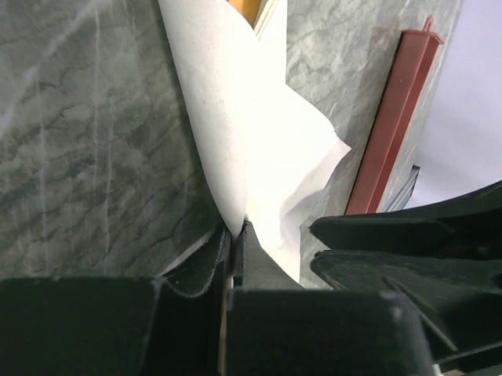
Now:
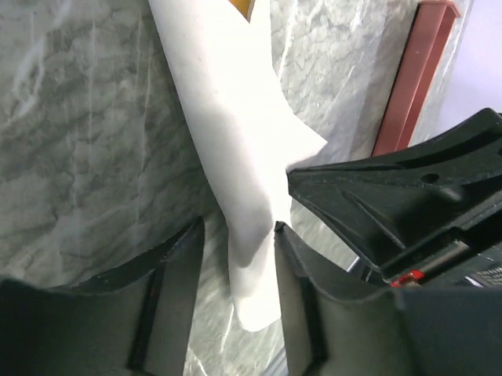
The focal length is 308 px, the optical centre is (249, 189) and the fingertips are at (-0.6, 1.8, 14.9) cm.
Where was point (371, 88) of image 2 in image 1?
[354, 119]
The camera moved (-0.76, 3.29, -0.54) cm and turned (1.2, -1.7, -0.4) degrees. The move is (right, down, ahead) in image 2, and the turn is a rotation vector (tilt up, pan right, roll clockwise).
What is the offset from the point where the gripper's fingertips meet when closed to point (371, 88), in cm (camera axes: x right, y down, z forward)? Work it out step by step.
In image 1: (354, 119)
Lens distortion: small
Without the rotation = (354, 119) rotated by (-1.2, 1.7, 0.4) degrees = (364, 126)
Disparity in y = 126 - 88 = 38 px
Pixels from centre = 126 - 189 = -63 px
Depth = (focal length · move down - pixels from centre · move ahead) / disparity = (308 · 3.29 - (-63) · (-0.54)) / 38 = (1013.32 - 34.02) / 38 = 979.3 / 38 = 25.8 cm
Right of the camera = (x - centre x) · depth / focal length = (371 - 249) · 25.8 / 308 = 10.2 cm
Down from the camera = (y - centre y) · depth / focal length = (88 - 189) · 25.8 / 308 = -8.5 cm
From the fingertips = (right, down, depth) - fingertips = (10.2, -8.5, 25.8) - (-0.6, 1.8, 14.9) = (10.8, -10.3, 10.9) cm
Between the fingers? no
